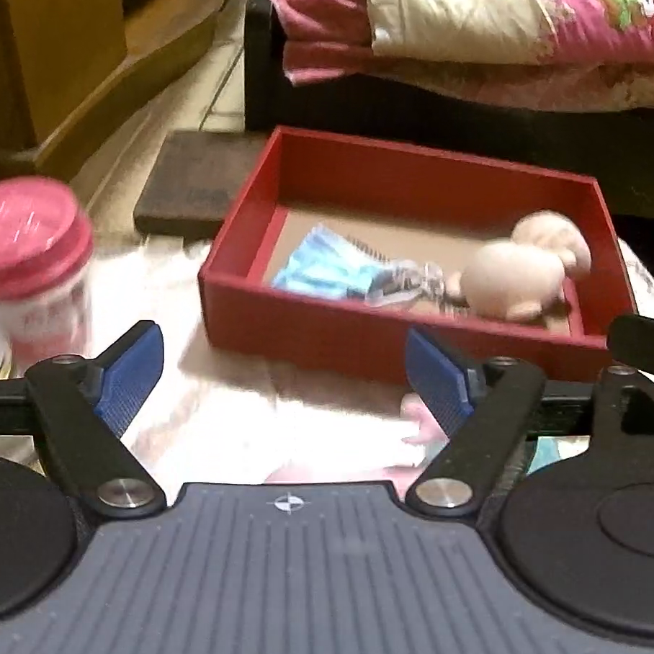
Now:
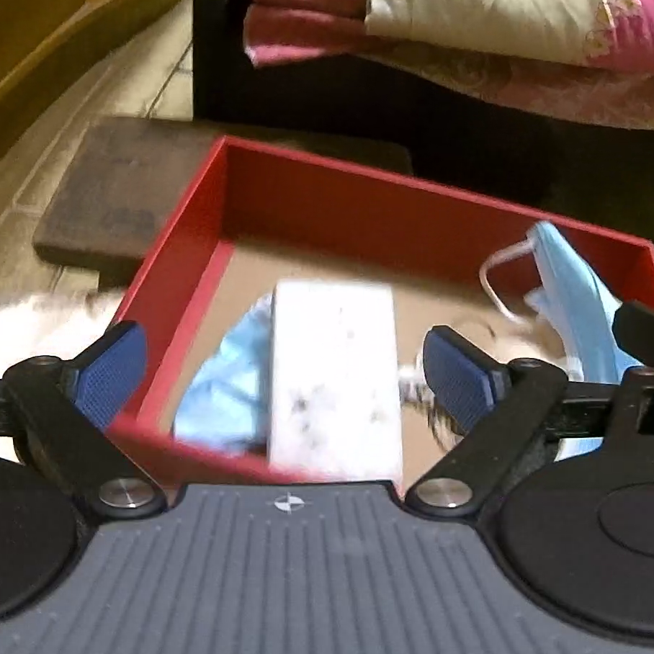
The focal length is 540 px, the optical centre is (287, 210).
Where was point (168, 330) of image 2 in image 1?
[251, 258]
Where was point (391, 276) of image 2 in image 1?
[405, 223]
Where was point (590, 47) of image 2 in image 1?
[538, 49]
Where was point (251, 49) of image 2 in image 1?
[289, 73]
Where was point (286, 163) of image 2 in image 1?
[325, 143]
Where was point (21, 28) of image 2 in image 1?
[79, 75]
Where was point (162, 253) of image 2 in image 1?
[249, 195]
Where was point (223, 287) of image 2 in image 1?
[285, 234]
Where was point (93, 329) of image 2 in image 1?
[192, 265]
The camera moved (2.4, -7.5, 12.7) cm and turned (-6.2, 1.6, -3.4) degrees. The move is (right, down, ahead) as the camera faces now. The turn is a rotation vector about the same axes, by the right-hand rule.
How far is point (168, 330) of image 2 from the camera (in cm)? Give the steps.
In image 1: (251, 258)
Lens distortion: small
Without the rotation = (251, 258) rotated by (6.2, -1.6, 3.4) degrees = (235, 197)
Disparity in y = 197 - 330 = -133 px
Pixels from centre = 197 - 210 = -13 px
Depth = (focal length * move down - pixels from centre * move ahead) / disparity = (540 * (-7.5) - (-13) * 12.7) / (-133) = (-4050 - (-165.1)) / (-133) = -3884.9 / (-133) = 29.2 cm
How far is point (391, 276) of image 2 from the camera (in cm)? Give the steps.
In image 1: (405, 223)
Lens distortion: small
Without the rotation = (405, 223) rotated by (6.2, -1.6, 3.4) degrees = (390, 171)
Disparity in y = 171 - 276 = -105 px
Pixels from centre = 171 - 210 = -39 px
Depth = (focal length * move down - pixels from centre * move ahead) / disparity = (540 * (-7.5) - (-39) * 12.7) / (-105) = (-4050 - (-495.3)) / (-105) = -3554.7 / (-105) = 33.9 cm
